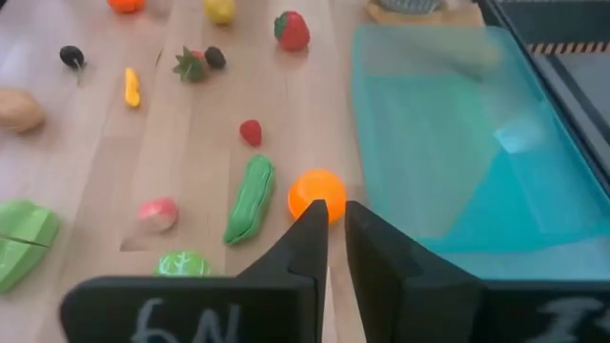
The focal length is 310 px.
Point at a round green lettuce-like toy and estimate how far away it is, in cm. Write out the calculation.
Location: (181, 263)
Edges: (158, 264), (208, 264)
Size in the image = 208 - 158 = 50 px
True size: about 3.7 cm
Depth = focal length * true size / size in the image = 310 * 3.7 / 50 = 22.9 cm
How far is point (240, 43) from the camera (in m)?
0.424
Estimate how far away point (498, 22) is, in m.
0.450
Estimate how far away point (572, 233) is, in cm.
28.2
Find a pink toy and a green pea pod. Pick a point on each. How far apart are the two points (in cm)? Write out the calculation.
Pink toy: at (157, 213), depth: about 27.0 cm
Green pea pod: at (251, 206), depth: about 27.7 cm
Offset across the image: about 8.2 cm
Depth offset = 27.7 - 27.0 = 0.7 cm
Total distance = sqrt(offset across the image^2 + depth offset^2) = sqrt(8.2^2 + 0.7^2) = 8.2 cm
